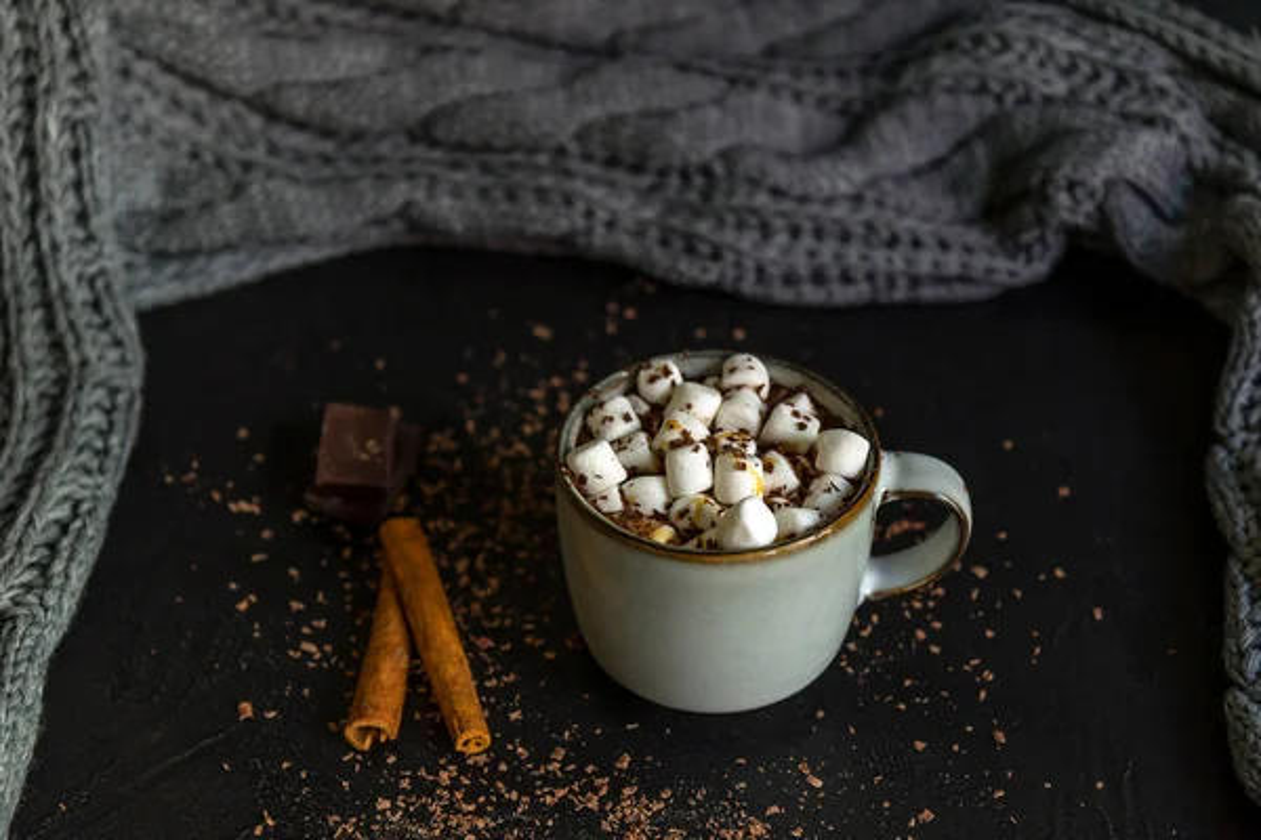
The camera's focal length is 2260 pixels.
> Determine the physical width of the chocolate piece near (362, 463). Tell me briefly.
The width across the chocolate piece near (362, 463) works out to 0.029 m.
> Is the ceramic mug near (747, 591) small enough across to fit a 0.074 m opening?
No
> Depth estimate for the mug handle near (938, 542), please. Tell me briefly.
The mug handle near (938, 542) sits 0.642 m from the camera.
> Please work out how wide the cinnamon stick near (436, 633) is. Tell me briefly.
A grasp on the cinnamon stick near (436, 633) requires a jaw opening of about 0.012 m.
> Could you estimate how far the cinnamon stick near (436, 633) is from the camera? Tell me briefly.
Relative to the camera, the cinnamon stick near (436, 633) sits at a depth of 0.645 m.
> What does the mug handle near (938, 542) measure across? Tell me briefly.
For the mug handle near (938, 542), the width is 0.027 m.
